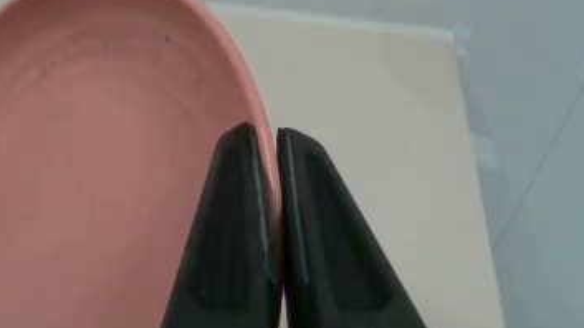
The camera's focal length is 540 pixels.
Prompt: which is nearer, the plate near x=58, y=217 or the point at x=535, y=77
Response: the plate near x=58, y=217

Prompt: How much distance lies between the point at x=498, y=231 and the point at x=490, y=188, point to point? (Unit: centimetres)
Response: about 10.2 cm

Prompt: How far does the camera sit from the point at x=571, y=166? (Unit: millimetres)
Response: about 817 mm

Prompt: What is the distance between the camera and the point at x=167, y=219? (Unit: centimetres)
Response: about 15.4 cm

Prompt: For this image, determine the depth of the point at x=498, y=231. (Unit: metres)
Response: about 0.913 m

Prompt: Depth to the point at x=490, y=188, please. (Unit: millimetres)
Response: about 849 mm

